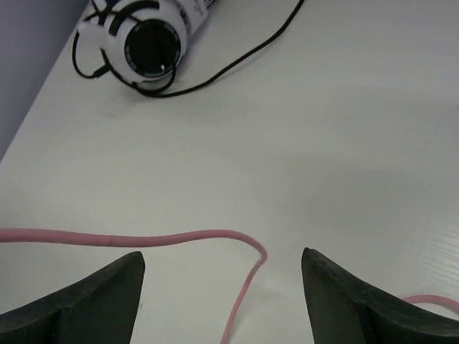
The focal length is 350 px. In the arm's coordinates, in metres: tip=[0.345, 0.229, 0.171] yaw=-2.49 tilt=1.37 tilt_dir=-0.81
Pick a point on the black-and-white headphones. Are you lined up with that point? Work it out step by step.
Black-and-white headphones: pixel (142, 35)
Going straight down, the gripper lands at: (318, 315)
Error right in the image ≈ -0.132 m
Error up in the image ≈ 0.294 m
Image right, in the arm's axes = (cos(yaw), sin(yaw)) = (cos(-2.49), sin(-2.49)) = (-0.795, -0.606)
Image up, in the arm's axes = (-sin(yaw), cos(yaw)) = (0.606, -0.795)
Move = error right * image right + error up * image up = -0.132 * (-0.795, -0.606) + 0.294 * (0.606, -0.795) = (0.283, -0.154) m
New position = tip + move = (0.345, 0.229) + (0.283, -0.154) = (0.628, 0.075) m
Length of the move = sqrt(0.283^2 + (-0.154)^2) = 0.322 m
Lined up (within 0.02 m)? 0.322 >= 0.02, so no
